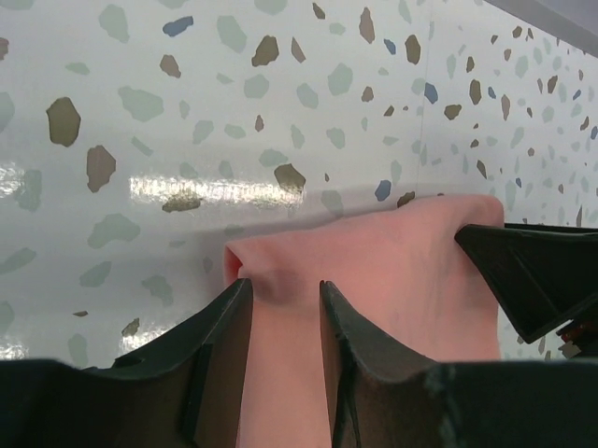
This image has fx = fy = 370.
- How far does the camera sit from the spot at x=261, y=333? Roughly is fine.
- approximately 17cm
- Distance, the spot at x=83, y=182 to the spot at x=68, y=329? Roughly is fine.
- approximately 7cm
- In terms of distance from the camera, by what margin does the spot at x=334, y=181 exceed the spot at x=257, y=427? Roughly is fine.
- approximately 5cm
- which is deeper the spot at x=534, y=222 or the spot at x=68, y=329
- the spot at x=534, y=222
- Is the separation between the spot at x=100, y=48 and the camera under 30cm? Answer yes or no.
- yes
- Depth estimate for the spot at x=83, y=182, please. Roughly is fine.
- approximately 16cm
- Can you estimate how far the spot at x=100, y=48 is from the spot at x=261, y=333? Roughly is fine.
- approximately 15cm
- What's the distance between the spot at x=334, y=181 and the spot at x=534, y=222? Roughly is fine.
- approximately 23cm
